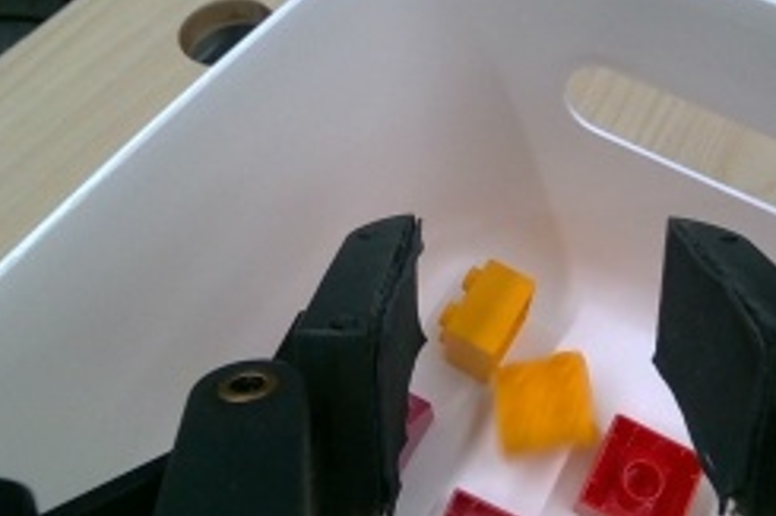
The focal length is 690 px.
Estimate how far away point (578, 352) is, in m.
0.238
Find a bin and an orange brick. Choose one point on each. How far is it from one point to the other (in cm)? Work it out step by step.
Bin: at (289, 131), depth: about 16.5 cm
Orange brick: at (543, 400), depth: about 23.2 cm
Gap across the image: about 10.4 cm
Depth gap = 23.2 - 16.5 = 6.7 cm
Total distance = sqrt(gap across the image^2 + depth gap^2) = sqrt(10.4^2 + 6.7^2) = 12.4 cm
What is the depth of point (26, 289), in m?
0.117
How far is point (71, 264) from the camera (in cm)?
12.4
